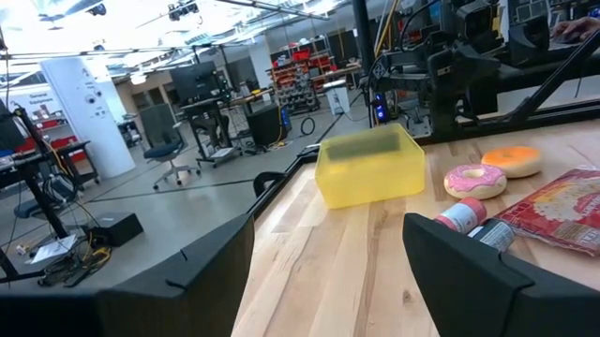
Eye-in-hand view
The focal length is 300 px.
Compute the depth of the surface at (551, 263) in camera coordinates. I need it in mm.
299mm

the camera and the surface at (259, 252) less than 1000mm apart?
yes

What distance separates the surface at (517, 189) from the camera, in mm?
437mm

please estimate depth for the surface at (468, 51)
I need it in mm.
487mm

